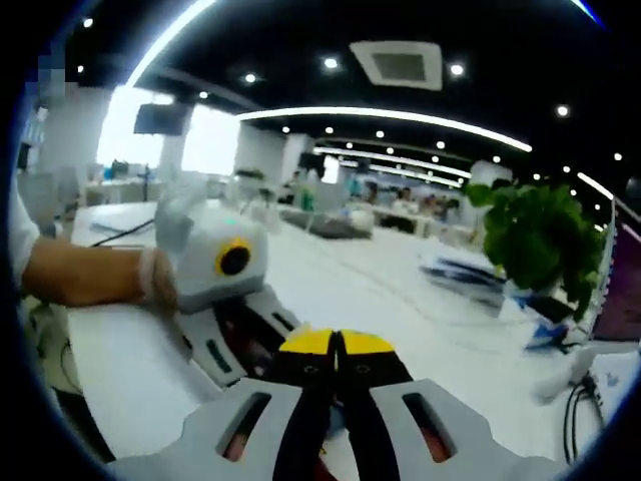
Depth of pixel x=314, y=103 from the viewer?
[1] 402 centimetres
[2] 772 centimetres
[1] 402 centimetres
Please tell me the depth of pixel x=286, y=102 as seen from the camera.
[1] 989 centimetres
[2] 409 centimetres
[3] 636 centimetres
[2] 409 centimetres
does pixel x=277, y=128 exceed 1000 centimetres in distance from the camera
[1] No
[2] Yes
[1] No
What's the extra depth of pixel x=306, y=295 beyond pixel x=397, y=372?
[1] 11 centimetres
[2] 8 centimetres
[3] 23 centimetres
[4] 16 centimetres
[3] 23 centimetres
